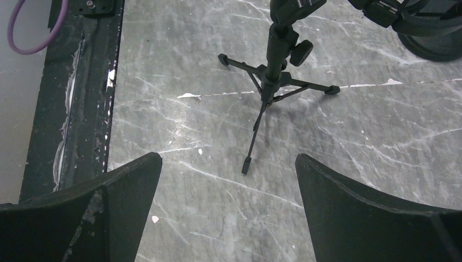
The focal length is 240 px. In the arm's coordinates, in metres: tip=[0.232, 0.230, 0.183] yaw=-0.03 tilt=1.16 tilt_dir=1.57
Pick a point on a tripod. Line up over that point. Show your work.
Tripod: at (289, 11)
Going straight down, the gripper lands at: (238, 180)
Offset right in the picture: about 0.043 m
Offset up in the picture: about 0.097 m
Picture right, in the arm's axes = (cos(yaw), sin(yaw)) = (cos(-0.03), sin(-0.03)) = (1.000, -0.030)
Picture up, in the arm's axes = (-sin(yaw), cos(yaw)) = (0.030, 1.000)
Move = offset right * picture right + offset up * picture up = 0.043 * (1.000, -0.030) + 0.097 * (0.030, 1.000) = (0.046, 0.096) m
Goal = tip + move = (0.232, 0.230) + (0.046, 0.096) = (0.278, 0.326) m
Length of the move = sqrt(0.046^2 + 0.096^2) = 0.106 m
Lined up before the move (within 0.02 m)? 0.106 >= 0.02, so no
